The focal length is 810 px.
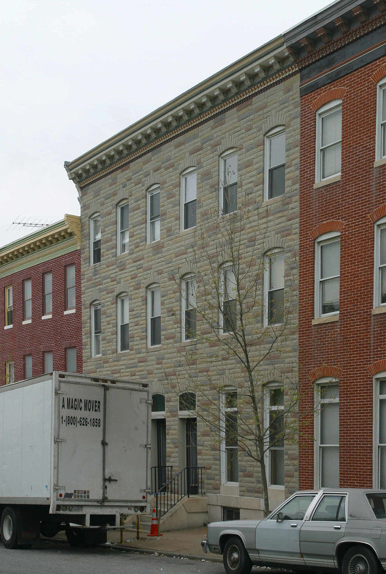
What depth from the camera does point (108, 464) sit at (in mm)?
17562

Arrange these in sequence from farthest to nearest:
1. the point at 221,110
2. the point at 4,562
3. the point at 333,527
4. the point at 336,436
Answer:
the point at 221,110 > the point at 336,436 > the point at 4,562 > the point at 333,527

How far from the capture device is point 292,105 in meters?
21.2

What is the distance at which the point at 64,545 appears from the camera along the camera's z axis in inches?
779

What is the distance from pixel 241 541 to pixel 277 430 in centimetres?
600

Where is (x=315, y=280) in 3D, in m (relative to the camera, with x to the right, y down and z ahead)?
(3.01, -0.17, 19.94)

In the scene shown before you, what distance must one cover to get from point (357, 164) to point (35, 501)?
1045 cm

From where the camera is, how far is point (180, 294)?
25.0 metres

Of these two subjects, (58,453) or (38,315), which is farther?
(38,315)

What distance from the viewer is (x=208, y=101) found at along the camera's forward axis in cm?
2400

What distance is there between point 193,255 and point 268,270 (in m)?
3.33

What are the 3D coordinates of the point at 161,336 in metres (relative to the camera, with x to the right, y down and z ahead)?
(-0.99, 1.57, 25.77)

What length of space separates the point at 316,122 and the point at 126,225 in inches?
392

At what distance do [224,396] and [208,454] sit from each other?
1865 mm

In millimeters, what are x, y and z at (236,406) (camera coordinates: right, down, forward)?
(1135, 3139, 21391)

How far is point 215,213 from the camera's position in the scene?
76.8ft

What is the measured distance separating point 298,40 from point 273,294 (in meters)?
6.49

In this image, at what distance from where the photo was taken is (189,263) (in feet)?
80.2

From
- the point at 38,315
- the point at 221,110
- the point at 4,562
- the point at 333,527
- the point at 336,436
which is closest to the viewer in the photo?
the point at 333,527

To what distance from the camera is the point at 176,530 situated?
870 inches

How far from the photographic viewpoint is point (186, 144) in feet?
82.8

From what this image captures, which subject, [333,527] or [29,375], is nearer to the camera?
[333,527]

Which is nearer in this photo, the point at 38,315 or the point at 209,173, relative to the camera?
the point at 209,173
